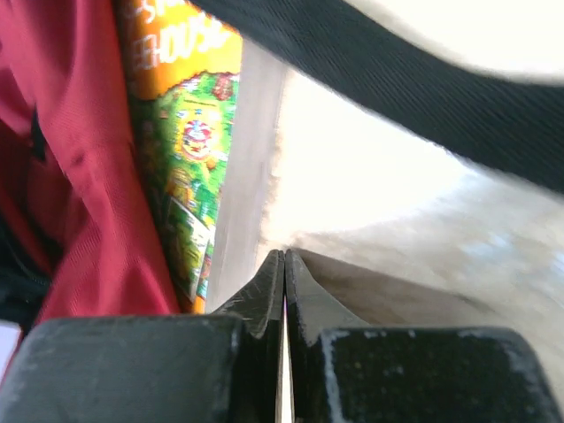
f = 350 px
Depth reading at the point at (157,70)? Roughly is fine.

Roughly 169 mm.

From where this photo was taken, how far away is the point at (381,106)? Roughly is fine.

Roughly 109 mm.

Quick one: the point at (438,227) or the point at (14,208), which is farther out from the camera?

The point at (14,208).

